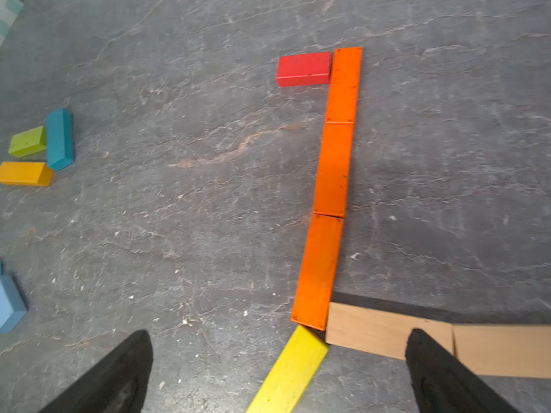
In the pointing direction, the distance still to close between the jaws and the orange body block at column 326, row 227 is fourteen centimetres.
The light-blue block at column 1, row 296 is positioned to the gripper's left.
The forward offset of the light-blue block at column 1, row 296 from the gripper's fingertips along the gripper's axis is sixteen centimetres.
